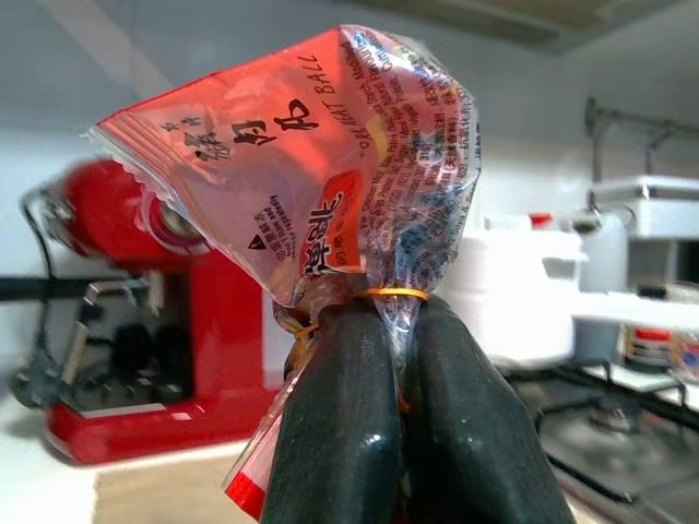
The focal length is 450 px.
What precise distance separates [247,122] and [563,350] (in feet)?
1.856

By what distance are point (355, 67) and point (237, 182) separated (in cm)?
4.3

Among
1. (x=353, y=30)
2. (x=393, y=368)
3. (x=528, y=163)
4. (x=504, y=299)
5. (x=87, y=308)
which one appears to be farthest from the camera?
(x=528, y=163)

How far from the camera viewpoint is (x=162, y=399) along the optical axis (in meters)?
0.422

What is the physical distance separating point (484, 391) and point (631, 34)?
42.13 inches

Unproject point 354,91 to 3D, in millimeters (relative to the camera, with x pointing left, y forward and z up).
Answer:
(0, 100, 38)

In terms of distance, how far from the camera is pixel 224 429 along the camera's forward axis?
1.389ft

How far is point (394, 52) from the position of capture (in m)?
0.092

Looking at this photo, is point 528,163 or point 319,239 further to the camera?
point 528,163

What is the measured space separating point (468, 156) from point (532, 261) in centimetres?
49.4

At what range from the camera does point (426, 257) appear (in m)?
0.085

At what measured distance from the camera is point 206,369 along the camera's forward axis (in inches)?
16.58

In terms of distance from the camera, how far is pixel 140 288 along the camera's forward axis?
446 millimetres

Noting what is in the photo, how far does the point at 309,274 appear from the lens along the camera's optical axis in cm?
10.2

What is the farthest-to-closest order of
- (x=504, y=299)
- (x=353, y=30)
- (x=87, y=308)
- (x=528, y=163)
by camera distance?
1. (x=528, y=163)
2. (x=504, y=299)
3. (x=87, y=308)
4. (x=353, y=30)

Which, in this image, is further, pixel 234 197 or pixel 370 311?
pixel 234 197

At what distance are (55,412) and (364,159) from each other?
44.7 centimetres

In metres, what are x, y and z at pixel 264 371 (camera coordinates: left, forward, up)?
(0.087, 0.438, -0.109)

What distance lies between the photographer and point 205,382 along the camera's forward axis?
0.421 metres

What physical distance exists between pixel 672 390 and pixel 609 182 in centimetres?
60.6

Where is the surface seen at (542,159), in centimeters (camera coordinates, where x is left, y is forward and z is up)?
(-39.8, 92.6, 21.4)

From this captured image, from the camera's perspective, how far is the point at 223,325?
16.52 inches

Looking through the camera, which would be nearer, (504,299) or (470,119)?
(470,119)
